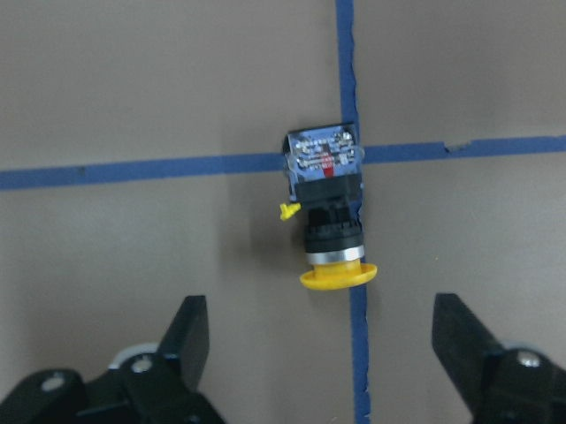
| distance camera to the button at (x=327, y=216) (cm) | 20.0 |
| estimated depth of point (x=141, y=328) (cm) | 21.6 |
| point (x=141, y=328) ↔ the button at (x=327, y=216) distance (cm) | 11.3 |
